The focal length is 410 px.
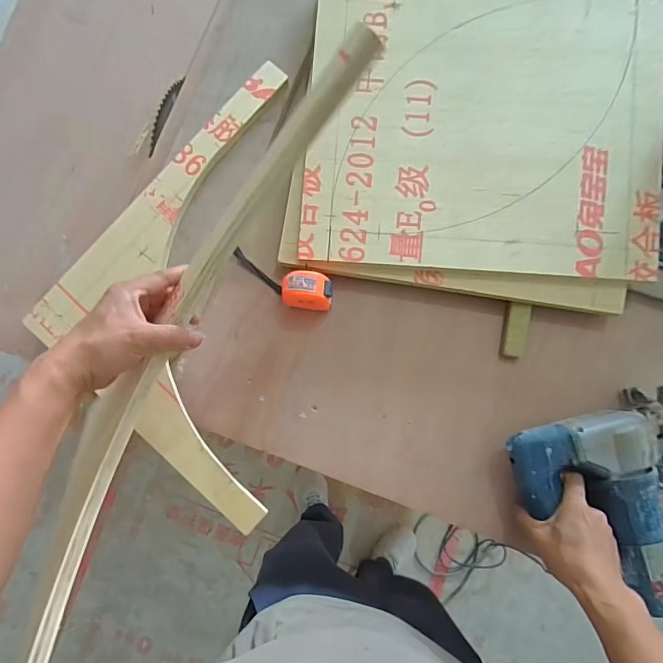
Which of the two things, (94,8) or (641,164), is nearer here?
(641,164)

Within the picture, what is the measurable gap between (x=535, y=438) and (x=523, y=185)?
0.334 m

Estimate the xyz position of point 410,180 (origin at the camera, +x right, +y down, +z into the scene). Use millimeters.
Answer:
(102, -194, 603)

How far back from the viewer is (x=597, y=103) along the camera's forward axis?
2.064 feet

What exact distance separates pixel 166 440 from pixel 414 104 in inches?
22.08

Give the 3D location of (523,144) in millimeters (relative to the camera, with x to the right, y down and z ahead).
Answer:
(252, -240, 621)

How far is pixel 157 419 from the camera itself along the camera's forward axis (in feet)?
1.717

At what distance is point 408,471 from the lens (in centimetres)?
56.5

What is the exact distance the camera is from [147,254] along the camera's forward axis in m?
0.573

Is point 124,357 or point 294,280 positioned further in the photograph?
point 294,280

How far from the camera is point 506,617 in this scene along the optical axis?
1.224 metres

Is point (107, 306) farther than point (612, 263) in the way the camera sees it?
No

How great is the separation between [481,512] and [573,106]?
555 millimetres

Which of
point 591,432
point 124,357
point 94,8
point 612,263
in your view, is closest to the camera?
point 124,357

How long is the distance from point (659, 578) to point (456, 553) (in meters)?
0.849

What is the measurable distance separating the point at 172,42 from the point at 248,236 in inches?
13.75

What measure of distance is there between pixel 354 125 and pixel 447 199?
0.161 m

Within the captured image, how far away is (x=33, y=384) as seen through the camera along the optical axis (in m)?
0.311

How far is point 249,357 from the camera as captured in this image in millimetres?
588

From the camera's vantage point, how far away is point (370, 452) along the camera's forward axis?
1.859ft

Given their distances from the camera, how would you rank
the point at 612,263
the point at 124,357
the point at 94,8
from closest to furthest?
1. the point at 124,357
2. the point at 612,263
3. the point at 94,8

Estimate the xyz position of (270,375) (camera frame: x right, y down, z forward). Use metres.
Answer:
(-0.089, 0.066, 0.585)

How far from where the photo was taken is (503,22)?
2.141ft
